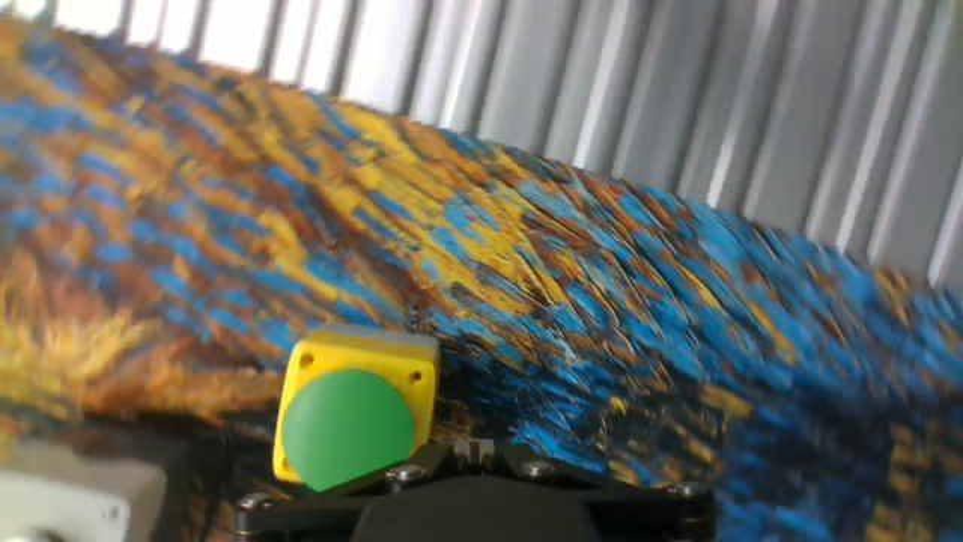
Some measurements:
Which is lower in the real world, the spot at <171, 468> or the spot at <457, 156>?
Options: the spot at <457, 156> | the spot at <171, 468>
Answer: the spot at <457, 156>
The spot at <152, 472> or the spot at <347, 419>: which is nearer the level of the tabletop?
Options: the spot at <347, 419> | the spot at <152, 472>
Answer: the spot at <152, 472>
